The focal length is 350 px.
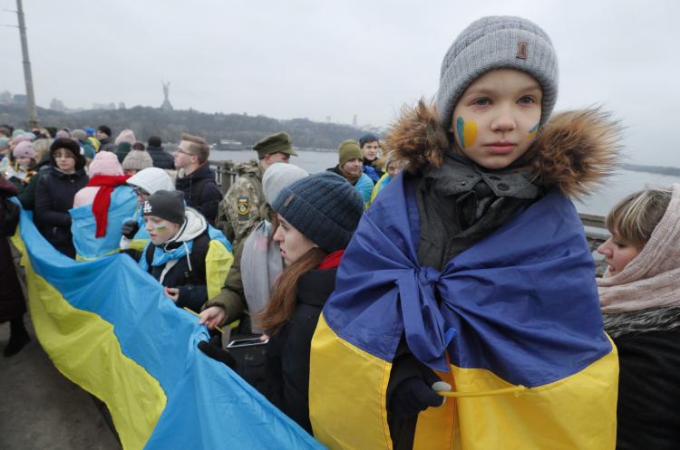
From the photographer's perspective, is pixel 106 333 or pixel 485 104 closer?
pixel 485 104

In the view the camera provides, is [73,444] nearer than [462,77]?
No

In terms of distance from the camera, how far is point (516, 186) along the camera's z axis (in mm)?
1030

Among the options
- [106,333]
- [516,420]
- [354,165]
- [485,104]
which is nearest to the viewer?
[516,420]

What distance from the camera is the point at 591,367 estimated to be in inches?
35.5

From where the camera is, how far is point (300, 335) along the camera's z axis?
4.40 feet

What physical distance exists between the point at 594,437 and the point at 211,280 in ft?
7.76

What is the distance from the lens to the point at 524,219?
1.01 metres

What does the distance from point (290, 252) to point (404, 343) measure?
831 mm

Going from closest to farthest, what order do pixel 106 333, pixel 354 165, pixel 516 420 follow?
1. pixel 516 420
2. pixel 106 333
3. pixel 354 165

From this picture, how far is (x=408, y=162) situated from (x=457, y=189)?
0.82ft

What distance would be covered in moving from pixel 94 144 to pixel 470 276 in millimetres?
12049

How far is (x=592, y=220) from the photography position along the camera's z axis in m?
4.89

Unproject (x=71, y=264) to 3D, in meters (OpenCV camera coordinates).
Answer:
(-2.45, 0.36, 3.16)

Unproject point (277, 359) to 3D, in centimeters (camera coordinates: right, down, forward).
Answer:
(-28, 61, 156)

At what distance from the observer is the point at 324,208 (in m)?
1.62

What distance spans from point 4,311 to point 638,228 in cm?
528

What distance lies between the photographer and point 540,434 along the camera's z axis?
908 mm

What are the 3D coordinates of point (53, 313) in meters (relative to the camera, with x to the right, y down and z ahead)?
(-2.71, 0.84, 3.29)

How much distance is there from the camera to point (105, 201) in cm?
374

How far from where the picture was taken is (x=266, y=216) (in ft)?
8.00

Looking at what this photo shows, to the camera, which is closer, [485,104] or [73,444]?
[485,104]

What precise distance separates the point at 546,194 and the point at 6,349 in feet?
17.0
